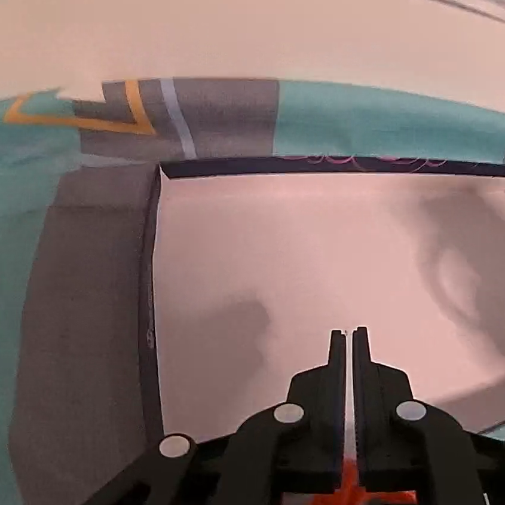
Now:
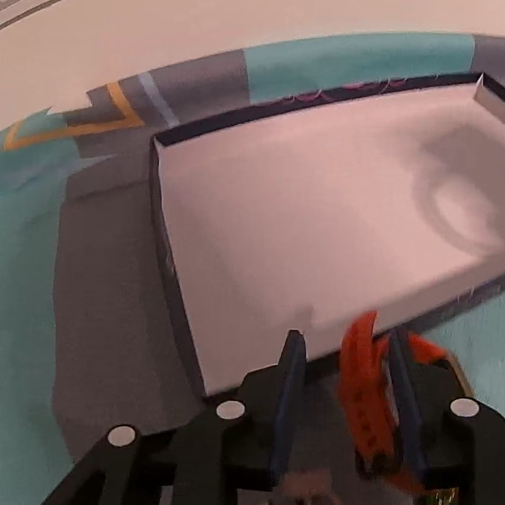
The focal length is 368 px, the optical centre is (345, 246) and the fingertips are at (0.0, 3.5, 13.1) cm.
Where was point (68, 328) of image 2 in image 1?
[32, 354]
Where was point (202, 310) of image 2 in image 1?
[175, 372]
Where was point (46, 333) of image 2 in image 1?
[8, 350]
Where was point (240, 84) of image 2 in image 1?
[268, 118]
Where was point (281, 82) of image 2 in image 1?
[312, 127]
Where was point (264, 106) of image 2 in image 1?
[288, 159]
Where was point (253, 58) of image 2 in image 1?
[288, 94]
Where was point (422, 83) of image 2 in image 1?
[460, 169]
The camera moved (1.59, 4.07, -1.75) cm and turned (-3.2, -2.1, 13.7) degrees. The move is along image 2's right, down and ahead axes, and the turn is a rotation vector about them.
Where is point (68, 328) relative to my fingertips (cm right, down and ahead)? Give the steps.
Match in image 1: (32, 354)
Lens distortion: too large to triangulate
Depth ≈ 15.8 cm
Right of the camera ≈ -15.4 cm
Down from the camera ≈ 4.6 cm
From the fingertips = (right, down, depth) − fingertips = (-15.4, 4.6, 15.8) − (0.0, 3.5, 13.1) = (-15.4, 1.1, 2.7) cm
Between the fingers? no
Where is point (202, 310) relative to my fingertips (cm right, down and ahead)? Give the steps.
Match in image 1: (175, 372)
Lens distortion: too large to triangulate
Depth ≈ 17.6 cm
Right of the camera ≈ -7.3 cm
Down from the camera ≈ 3.3 cm
From the fingertips = (right, down, depth) − fingertips = (-7.3, 3.3, 17.6) − (0.0, 3.5, 13.1) = (-7.3, -0.2, 4.5) cm
Between the fingers? no
